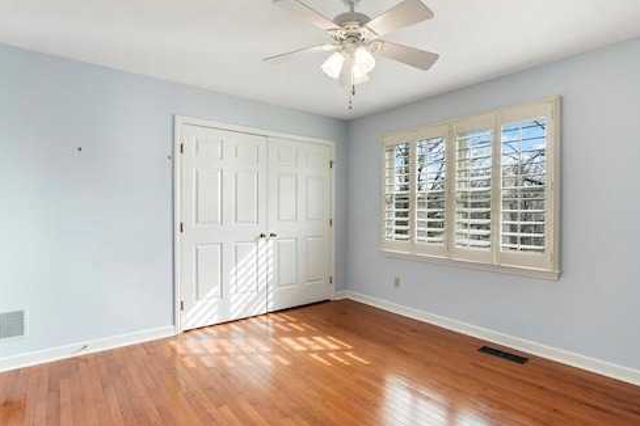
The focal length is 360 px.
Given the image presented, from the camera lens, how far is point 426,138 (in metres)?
4.01

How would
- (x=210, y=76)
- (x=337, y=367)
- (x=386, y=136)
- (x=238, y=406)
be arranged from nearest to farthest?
1. (x=238, y=406)
2. (x=337, y=367)
3. (x=210, y=76)
4. (x=386, y=136)

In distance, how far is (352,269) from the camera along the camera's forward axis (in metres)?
5.13

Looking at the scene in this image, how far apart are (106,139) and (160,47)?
3.47 ft

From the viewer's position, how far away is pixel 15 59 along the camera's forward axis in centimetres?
313

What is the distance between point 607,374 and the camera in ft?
8.61

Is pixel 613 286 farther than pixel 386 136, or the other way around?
pixel 386 136

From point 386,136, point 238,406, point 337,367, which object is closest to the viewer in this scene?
point 238,406

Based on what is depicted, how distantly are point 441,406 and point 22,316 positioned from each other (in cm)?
330

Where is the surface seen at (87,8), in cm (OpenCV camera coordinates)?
(-147, -131, 247)

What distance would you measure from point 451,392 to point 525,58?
107 inches

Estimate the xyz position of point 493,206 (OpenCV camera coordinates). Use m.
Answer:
(1.65, -0.06, 3.30)

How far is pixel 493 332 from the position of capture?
133 inches

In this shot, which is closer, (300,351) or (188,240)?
(300,351)

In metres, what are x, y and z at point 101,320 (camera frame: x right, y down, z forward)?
(-1.94, 0.96, 3.50)

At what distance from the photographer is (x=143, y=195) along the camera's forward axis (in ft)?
12.2

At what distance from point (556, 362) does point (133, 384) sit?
3330 mm

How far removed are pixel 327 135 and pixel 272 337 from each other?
8.90 feet

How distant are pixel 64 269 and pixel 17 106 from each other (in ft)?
4.49

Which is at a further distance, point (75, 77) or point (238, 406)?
point (75, 77)

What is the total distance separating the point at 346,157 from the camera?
17.1 ft

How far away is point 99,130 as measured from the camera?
348cm

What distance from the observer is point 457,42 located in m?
2.66
